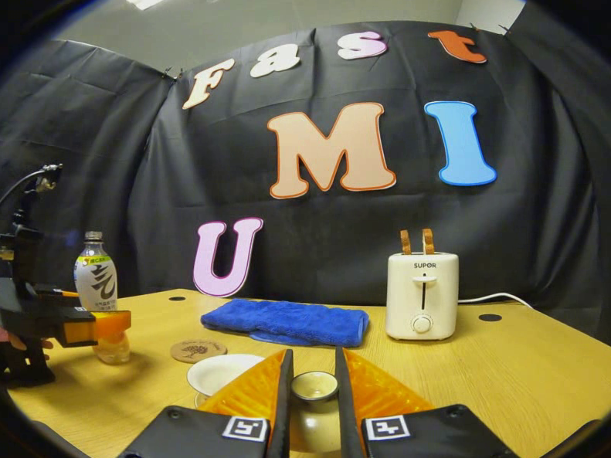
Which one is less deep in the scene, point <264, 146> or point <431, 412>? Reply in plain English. Depth-wise, of point <264, 146> and point <431, 412>, the nearer is point <431, 412>.
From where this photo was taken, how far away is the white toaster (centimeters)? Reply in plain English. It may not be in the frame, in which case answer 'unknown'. The estimated depth of the white toaster from the camera is 36.2 cm.
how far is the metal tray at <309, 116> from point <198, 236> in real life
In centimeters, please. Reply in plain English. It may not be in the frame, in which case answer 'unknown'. unknown
